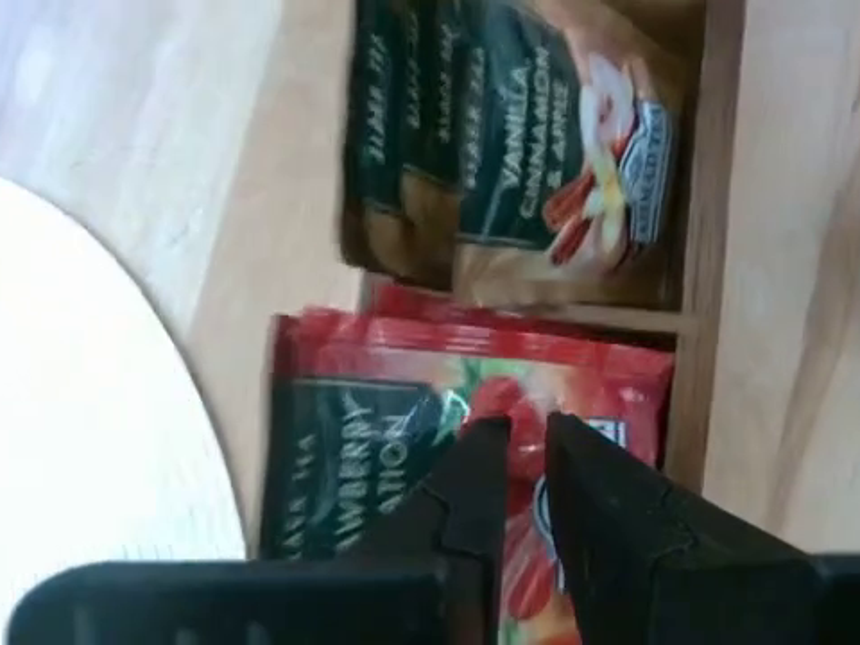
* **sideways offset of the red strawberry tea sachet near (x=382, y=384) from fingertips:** 2.4 centimetres left.
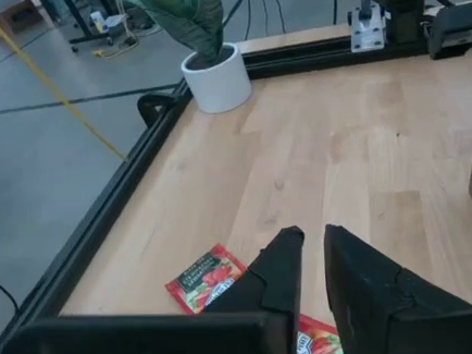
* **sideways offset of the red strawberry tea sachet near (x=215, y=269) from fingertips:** 6.7 centimetres left.
